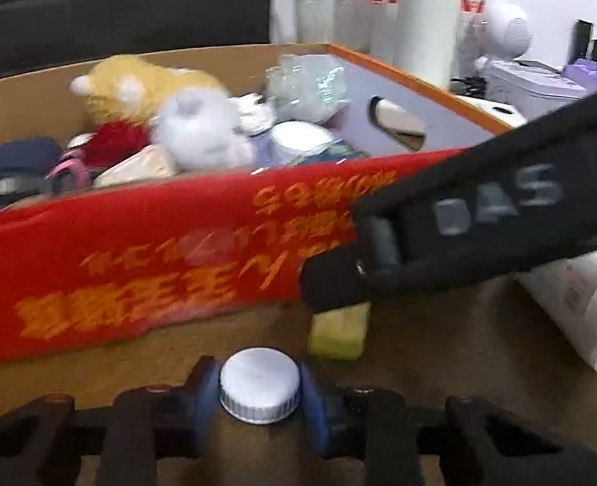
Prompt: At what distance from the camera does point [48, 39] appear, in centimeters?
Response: Around 33.6 centimeters

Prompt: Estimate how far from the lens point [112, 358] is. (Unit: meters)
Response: Around 0.169 meters

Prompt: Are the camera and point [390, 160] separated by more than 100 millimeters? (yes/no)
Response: Yes

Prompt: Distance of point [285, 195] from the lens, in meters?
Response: Around 0.165 meters

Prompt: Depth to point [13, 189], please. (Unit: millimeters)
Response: Around 206 millimeters

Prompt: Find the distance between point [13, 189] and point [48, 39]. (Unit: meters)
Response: Around 0.209 meters

